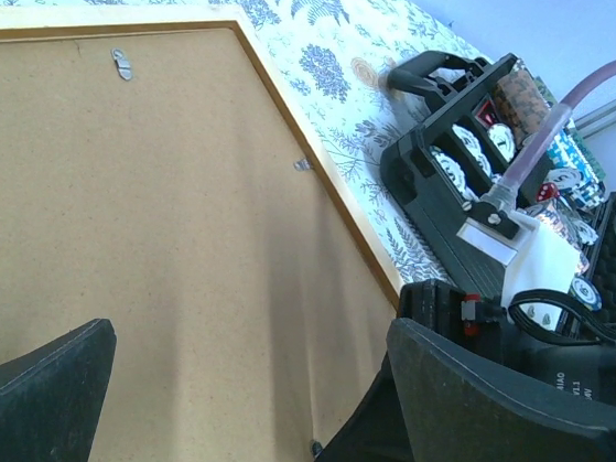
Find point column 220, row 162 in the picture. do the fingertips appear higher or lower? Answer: lower
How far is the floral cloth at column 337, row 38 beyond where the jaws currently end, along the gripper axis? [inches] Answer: 15.2
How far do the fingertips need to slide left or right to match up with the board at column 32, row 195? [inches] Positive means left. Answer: +4.4
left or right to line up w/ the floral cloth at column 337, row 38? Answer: right
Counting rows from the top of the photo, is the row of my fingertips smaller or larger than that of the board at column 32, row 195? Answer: larger
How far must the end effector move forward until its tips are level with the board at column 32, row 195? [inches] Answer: 3.8
